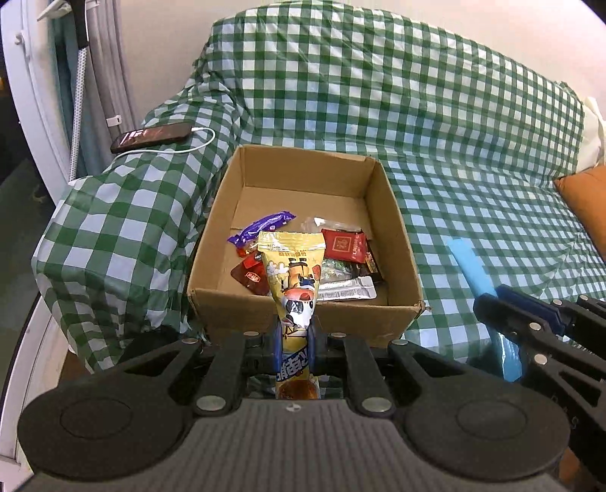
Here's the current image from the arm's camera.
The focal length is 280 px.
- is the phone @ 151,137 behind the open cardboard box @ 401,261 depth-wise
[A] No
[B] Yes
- [B]
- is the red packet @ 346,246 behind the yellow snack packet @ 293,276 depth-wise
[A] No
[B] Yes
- [B]
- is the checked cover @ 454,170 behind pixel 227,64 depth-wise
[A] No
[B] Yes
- [B]
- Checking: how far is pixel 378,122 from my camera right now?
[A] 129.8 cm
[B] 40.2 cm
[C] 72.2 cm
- [C]
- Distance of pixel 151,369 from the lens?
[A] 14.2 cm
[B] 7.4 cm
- [B]
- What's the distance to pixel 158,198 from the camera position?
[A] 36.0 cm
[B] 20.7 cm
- [A]
